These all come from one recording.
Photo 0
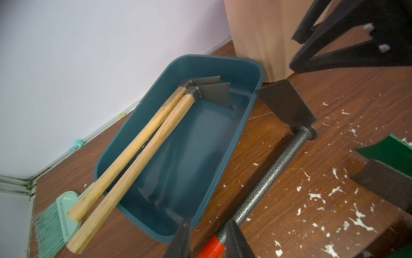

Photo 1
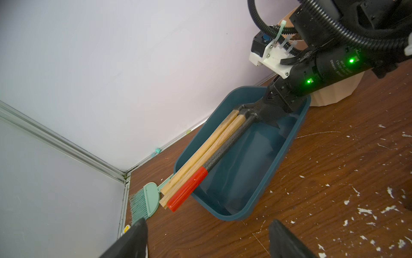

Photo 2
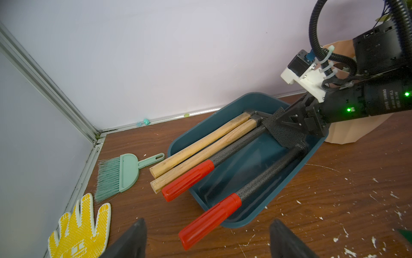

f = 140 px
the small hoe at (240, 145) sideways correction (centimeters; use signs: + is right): +8.7
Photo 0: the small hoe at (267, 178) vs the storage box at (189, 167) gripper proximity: small hoe
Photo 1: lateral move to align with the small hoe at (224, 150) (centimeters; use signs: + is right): +4.5
